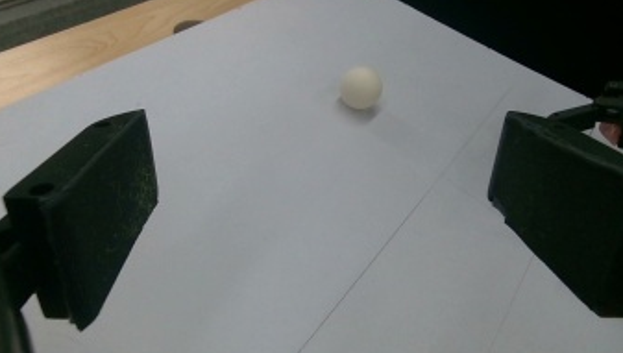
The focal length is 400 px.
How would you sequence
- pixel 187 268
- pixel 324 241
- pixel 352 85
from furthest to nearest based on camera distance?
pixel 352 85, pixel 324 241, pixel 187 268

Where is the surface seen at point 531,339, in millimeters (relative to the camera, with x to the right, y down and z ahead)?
(148, 109, 276)

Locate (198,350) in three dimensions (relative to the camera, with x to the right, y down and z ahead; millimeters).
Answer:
(-65, 99, 229)

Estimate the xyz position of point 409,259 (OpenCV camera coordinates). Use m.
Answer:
(0.071, 0.060, 0.296)

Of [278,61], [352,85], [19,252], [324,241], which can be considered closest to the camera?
[19,252]

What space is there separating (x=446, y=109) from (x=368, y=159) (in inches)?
4.93

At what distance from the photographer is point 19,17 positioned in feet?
4.823

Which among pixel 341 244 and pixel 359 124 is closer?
pixel 341 244

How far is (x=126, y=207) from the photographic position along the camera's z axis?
0.084 m

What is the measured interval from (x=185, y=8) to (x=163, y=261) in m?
0.359

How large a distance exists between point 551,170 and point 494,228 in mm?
272

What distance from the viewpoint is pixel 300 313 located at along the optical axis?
0.255m

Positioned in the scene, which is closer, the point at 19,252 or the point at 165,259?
the point at 19,252

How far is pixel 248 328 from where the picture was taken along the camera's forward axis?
0.242 m

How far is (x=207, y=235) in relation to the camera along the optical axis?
276mm

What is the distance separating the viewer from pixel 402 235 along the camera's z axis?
1.011 ft

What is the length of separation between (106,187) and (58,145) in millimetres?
274

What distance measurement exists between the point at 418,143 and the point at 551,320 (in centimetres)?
17.4

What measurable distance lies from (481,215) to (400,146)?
9.0 cm

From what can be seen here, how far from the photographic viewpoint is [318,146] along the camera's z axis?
1.147ft

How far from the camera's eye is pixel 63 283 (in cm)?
6.7

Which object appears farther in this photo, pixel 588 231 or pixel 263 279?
pixel 263 279

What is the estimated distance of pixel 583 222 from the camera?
0.075 metres
